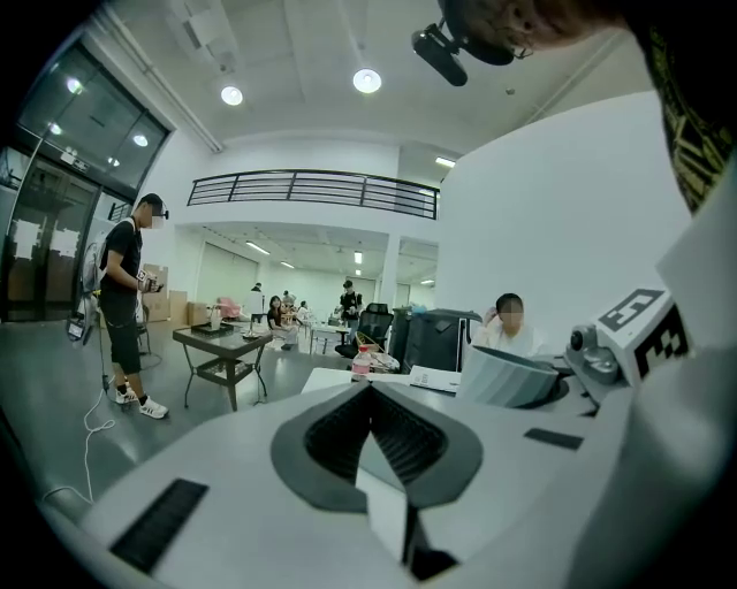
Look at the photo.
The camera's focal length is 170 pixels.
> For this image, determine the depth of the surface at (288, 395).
1.57 m
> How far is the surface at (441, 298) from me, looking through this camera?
2.78 m
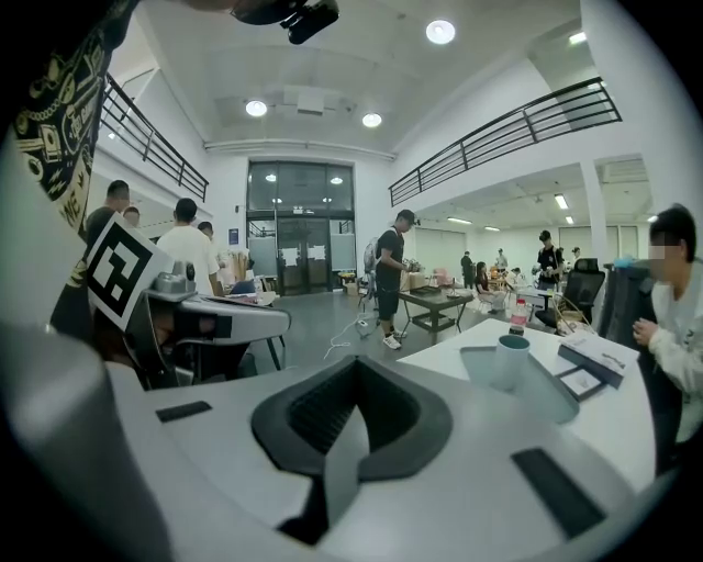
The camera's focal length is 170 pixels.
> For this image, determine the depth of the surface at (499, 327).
0.59 m
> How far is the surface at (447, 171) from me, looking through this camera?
3.13 m
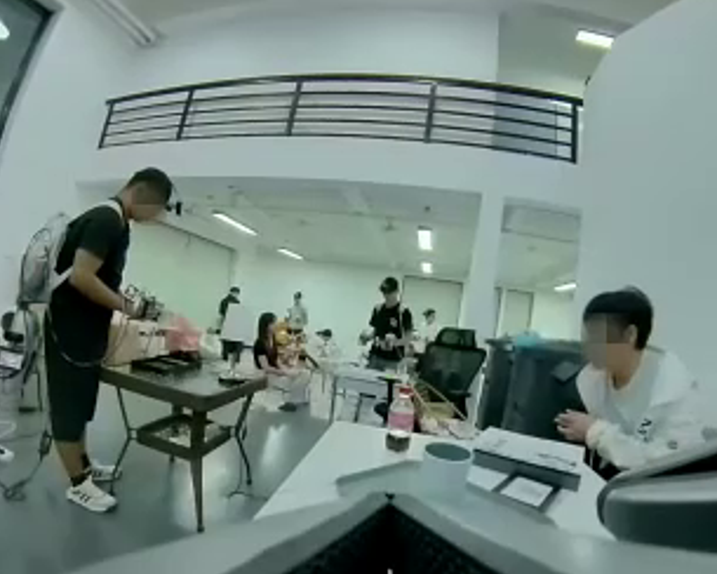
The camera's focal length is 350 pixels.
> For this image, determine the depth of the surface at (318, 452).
0.75 m
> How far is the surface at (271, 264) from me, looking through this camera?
6.91 m
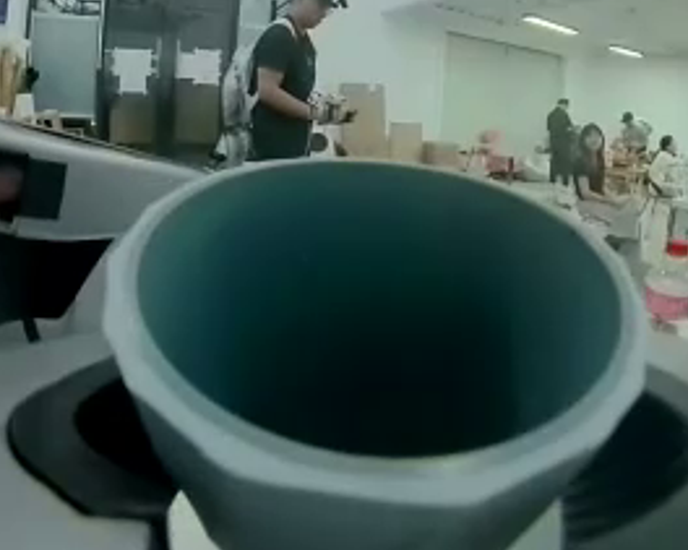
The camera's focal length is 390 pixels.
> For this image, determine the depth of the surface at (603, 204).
2.89 m
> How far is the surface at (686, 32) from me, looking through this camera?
3.34 m
